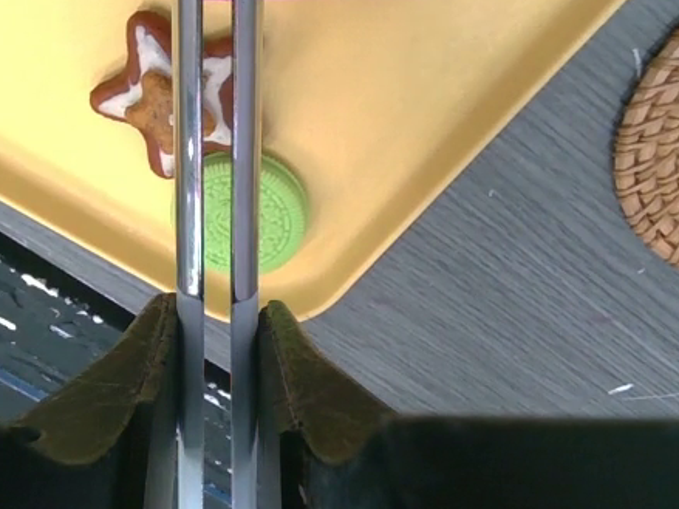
Which of the two, point (225, 399) or point (194, 228), is further from the camera? Tell me briefly.
Answer: It would be point (225, 399).
Assess if point (25, 299) is at a larger distance from the camera than point (129, 164).
Answer: yep
Which object has the greater depth, point (436, 480) or point (529, 288)? Tell me briefly.
Answer: It would be point (529, 288).
Is point (314, 319) more distant from the camera than 50 cm?
Answer: nope
Point (25, 299) from point (529, 288), distance in cm? Tell me briefly.
Answer: About 18.8 cm, straight-line.
